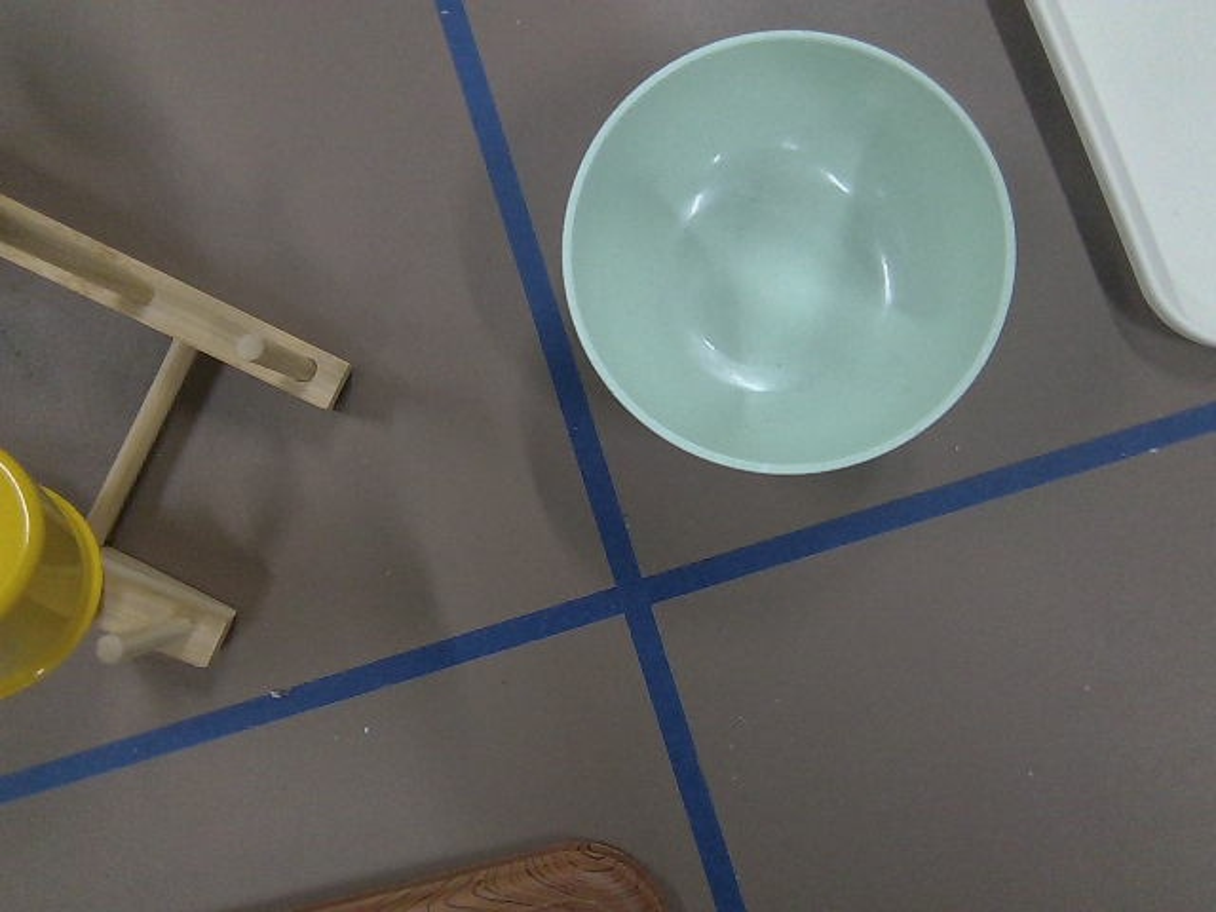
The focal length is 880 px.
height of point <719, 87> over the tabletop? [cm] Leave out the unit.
4.6
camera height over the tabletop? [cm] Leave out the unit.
32.1
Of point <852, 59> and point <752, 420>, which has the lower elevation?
point <752, 420>
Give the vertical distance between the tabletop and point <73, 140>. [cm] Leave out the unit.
0.0
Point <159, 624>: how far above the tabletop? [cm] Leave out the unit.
3.0
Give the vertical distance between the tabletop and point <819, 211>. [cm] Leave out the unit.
1.6
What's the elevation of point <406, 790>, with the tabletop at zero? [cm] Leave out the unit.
0.0
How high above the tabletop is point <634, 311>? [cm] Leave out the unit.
2.8
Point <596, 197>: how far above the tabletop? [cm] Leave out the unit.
4.8
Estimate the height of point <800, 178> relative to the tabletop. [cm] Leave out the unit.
1.8
